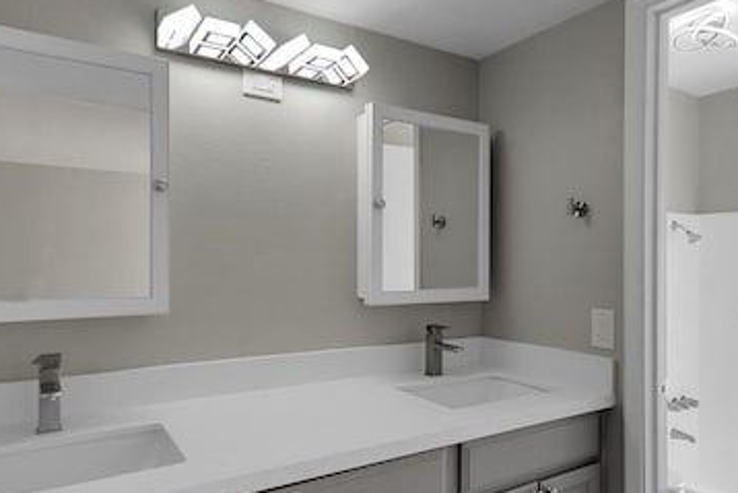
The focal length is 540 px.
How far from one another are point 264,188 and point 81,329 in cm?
67

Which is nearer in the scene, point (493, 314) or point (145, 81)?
point (145, 81)

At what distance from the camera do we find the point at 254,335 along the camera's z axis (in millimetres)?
1703

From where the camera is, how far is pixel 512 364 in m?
2.05

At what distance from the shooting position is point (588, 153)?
1.82 meters

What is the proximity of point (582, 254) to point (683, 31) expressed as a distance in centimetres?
119

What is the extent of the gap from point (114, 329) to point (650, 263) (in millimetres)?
1585

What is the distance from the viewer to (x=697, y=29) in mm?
2211

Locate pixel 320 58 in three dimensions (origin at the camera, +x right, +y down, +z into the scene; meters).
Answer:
(-0.16, -0.61, 1.76)

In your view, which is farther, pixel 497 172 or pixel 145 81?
pixel 497 172

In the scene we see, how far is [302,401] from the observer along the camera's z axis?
5.20 ft

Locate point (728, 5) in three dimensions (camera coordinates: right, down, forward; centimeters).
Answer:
(136, -91, 206)

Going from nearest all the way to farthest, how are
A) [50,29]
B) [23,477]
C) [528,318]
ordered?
[23,477] < [50,29] < [528,318]

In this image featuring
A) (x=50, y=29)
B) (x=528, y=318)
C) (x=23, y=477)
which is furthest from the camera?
(x=528, y=318)

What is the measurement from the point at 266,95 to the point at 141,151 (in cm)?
46

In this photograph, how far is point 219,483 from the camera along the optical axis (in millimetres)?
1010

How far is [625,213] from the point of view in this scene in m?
1.69

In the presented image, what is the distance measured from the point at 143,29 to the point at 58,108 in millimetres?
351

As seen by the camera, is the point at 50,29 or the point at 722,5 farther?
the point at 722,5

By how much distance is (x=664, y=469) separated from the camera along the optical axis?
1637 mm

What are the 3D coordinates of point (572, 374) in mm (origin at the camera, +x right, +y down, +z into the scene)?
(696, 440, 1823)

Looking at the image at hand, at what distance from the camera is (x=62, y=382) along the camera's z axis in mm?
1402

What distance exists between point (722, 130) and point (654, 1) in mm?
1795
